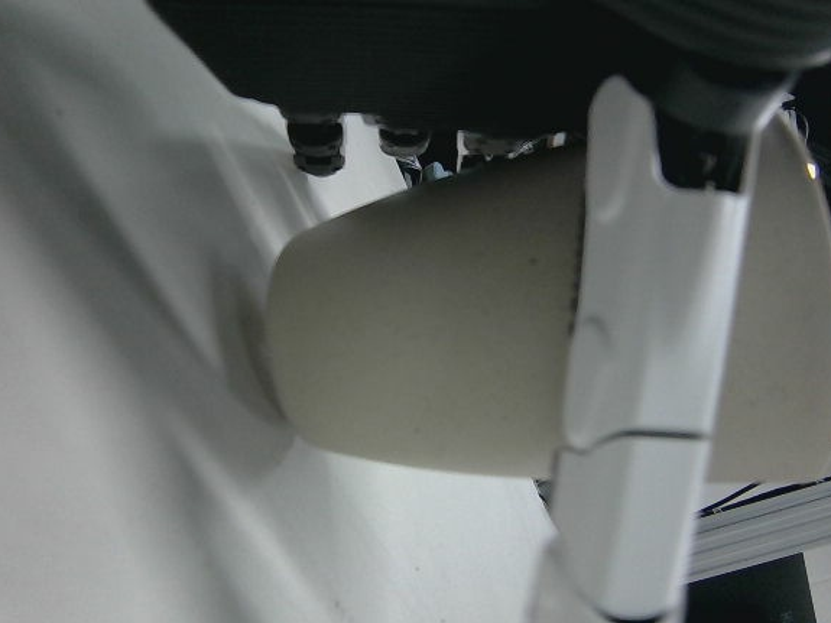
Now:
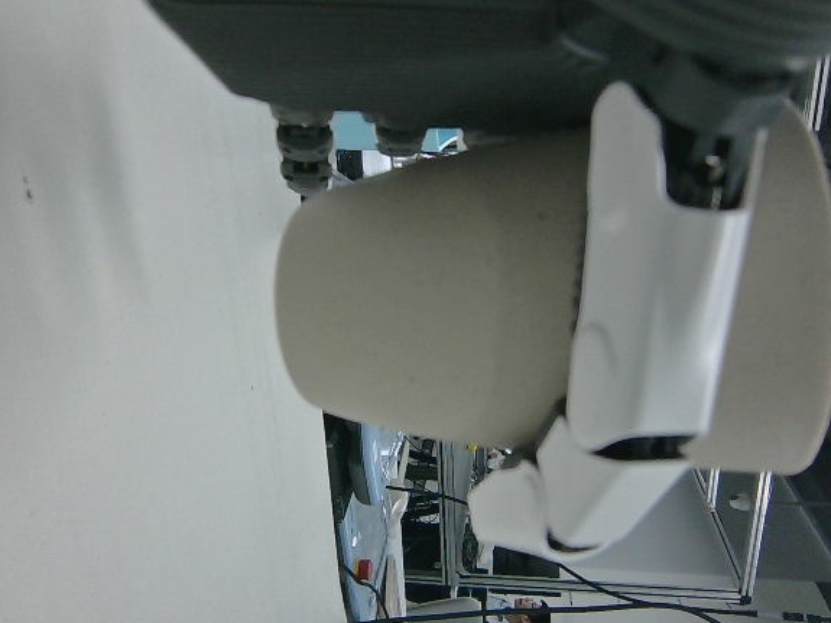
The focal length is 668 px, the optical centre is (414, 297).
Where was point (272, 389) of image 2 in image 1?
hidden
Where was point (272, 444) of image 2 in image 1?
hidden
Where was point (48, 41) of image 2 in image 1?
hidden
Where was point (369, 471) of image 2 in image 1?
hidden
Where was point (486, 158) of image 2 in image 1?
on the gripper
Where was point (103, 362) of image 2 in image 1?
hidden
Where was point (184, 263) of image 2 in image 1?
hidden
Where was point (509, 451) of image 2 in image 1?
on the gripper
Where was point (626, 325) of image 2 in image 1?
moved
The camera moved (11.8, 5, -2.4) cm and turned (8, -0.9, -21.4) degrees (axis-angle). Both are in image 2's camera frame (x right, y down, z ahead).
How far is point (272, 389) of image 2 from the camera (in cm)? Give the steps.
Match in image 1: hidden, so can't triangulate
Depth by eye ≈ 50.9 cm
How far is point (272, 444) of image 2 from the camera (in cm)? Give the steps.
Match in image 1: hidden, so can't triangulate
Depth by eye ≈ 51.0 cm
